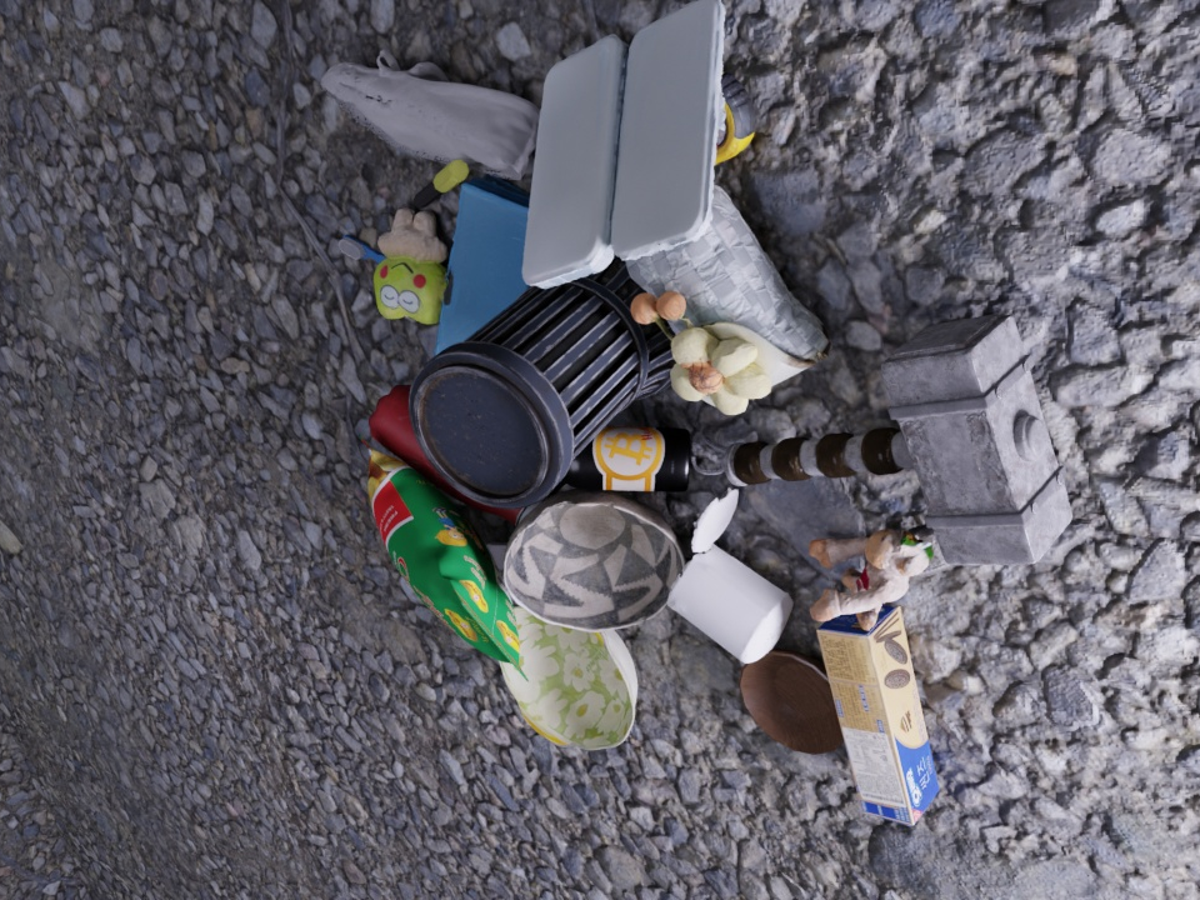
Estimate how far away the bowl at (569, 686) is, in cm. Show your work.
Opposite edges: (514, 606), (624, 741)
Physical size ≈ 19.3 cm
Apparent size = √((624 - 514)² + (741 - 606)²) = 174 px
Focal length ≈ 1150 px
Distance = focal length · physical size / apparent size = 1150 · 19.3 / 174 = 127.6 cm
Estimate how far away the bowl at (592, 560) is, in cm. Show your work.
Opposite edges: (502, 560), (684, 560)
Physical size ≈ 18.1 cm
Apparent size = 684 - 502 = 182 px
Distance = focal length · physical size / apparent size = 1150 · 18.1 / 182 = 114.4 cm
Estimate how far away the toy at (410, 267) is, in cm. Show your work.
Opposite edges: (407, 208), (394, 320)
Physical size ≈ 11.4 cm
Apparent size = √((407 - 394)² + (320 - 208)²) = 113 px
Distance = focal length · physical size / apparent size = 1150 · 11.4 / 113 = 116.0 cm
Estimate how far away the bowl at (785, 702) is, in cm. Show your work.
Opposite edges: (743, 702), (834, 702)
Physical size ≈ 8.9 cm
Apparent size = 834 - 743 = 91 px
Distance = focal length · physical size / apparent size = 1150 · 8.9 / 91 = 112.5 cm
